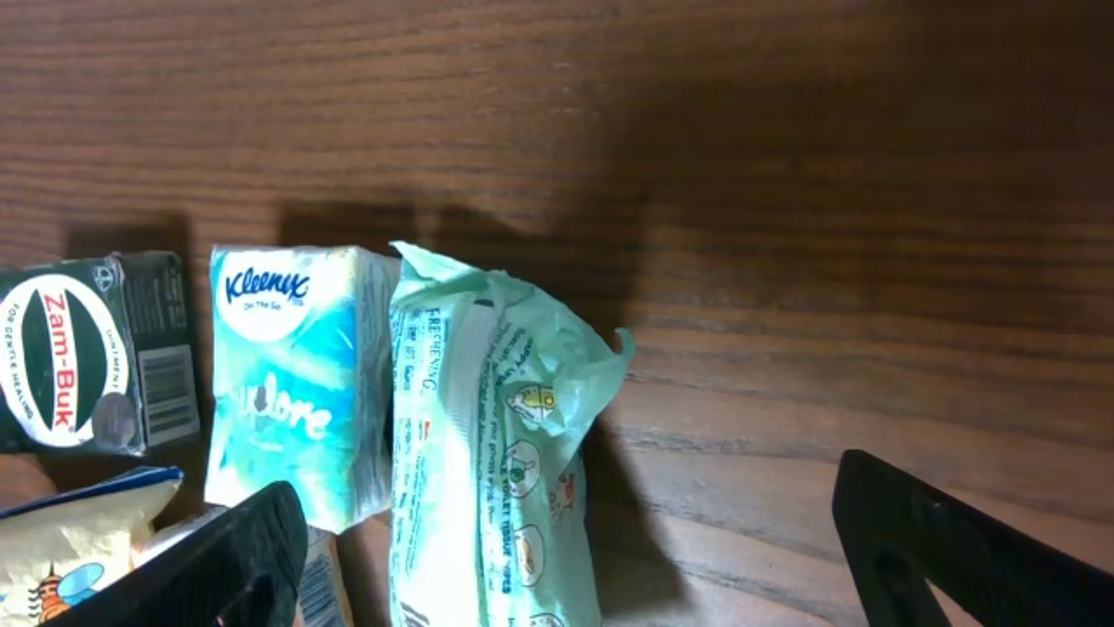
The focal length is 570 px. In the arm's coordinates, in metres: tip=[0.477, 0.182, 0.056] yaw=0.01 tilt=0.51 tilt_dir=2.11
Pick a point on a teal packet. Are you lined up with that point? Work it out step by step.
Teal packet: at (509, 371)
Spot straight below the gripper: (615, 438)
Error right in the image ≈ -0.016 m
Error up in the image ≈ 0.022 m
Image right, in the arm's axes = (cos(yaw), sin(yaw)) = (cos(0.01), sin(0.01)) = (1.000, 0.010)
Image up, in the arm's axes = (-sin(yaw), cos(yaw)) = (-0.010, 1.000)
Move = error right * image right + error up * image up = -0.016 * (1.000, 0.010) + 0.022 * (-0.010, 1.000) = (-0.016, 0.022) m
Goal = tip + move = (0.477, 0.182) + (-0.016, 0.022) = (0.461, 0.204) m
Length of the move = sqrt((-0.016)^2 + 0.022^2) = 0.027 m
Lined up (within 0.02 m)? 0.027 >= 0.02, so no
